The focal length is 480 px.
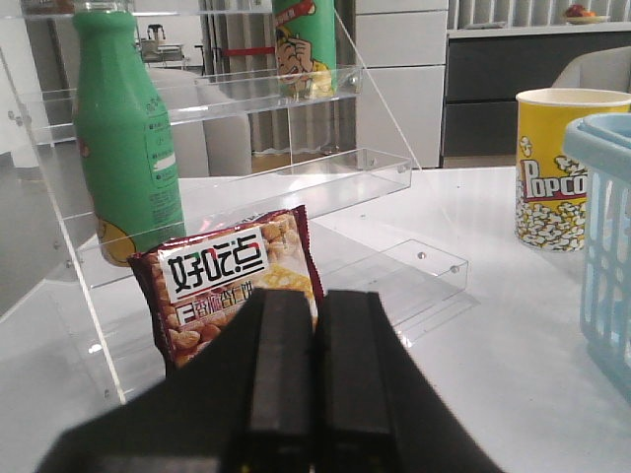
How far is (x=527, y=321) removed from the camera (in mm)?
452

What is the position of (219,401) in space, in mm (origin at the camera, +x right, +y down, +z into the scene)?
(-14, 28, 72)

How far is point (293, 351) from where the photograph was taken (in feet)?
0.291

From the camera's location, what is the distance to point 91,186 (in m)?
0.351

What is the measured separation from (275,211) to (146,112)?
12.3 cm

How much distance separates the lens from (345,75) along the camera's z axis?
1.739 feet

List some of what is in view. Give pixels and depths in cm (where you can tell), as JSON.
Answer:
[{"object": "yellow popcorn cup", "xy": [563, 168], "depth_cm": 53.5}, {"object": "clear acrylic shelf", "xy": [296, 188]}, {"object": "basket", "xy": [606, 246], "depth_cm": 35.8}, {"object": "dark red snack bag", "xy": [228, 282], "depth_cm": 35.4}, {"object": "green bottle", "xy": [123, 128], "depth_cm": 33.3}]

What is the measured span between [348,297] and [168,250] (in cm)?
24.9

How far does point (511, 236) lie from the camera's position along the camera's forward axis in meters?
0.626

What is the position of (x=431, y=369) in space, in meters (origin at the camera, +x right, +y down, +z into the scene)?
(0.094, 0.126, 0.397)

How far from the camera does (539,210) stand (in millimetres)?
568

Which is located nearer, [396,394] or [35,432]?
[396,394]

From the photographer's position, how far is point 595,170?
322mm

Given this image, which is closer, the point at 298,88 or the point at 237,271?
the point at 237,271

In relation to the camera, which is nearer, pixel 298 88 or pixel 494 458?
pixel 494 458

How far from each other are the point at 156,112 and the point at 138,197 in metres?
0.062

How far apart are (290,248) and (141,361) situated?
0.552 feet

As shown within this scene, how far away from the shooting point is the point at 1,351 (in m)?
0.444
